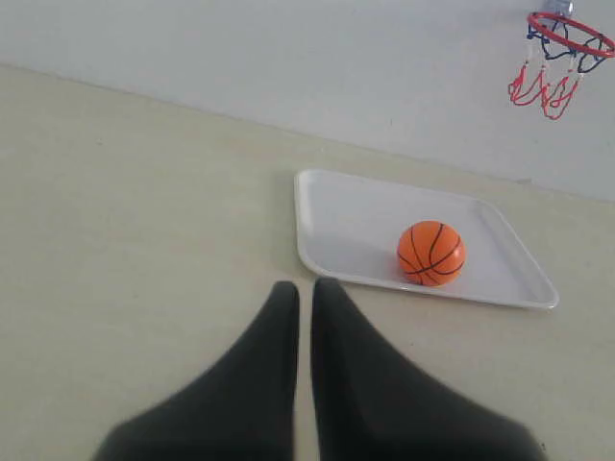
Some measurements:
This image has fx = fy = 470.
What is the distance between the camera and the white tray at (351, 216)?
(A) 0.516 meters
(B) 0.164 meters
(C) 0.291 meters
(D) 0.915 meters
(A) 0.516 meters
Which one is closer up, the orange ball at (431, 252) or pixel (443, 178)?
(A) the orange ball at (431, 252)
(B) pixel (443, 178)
(A) the orange ball at (431, 252)
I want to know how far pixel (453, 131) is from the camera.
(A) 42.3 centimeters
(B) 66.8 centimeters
(B) 66.8 centimeters
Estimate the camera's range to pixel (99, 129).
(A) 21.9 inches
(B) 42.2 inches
(A) 21.9 inches
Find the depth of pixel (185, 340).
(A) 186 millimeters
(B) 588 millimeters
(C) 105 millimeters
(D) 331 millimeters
(D) 331 millimeters
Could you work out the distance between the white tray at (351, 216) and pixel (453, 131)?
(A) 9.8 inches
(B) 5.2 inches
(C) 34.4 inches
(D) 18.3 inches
(A) 9.8 inches
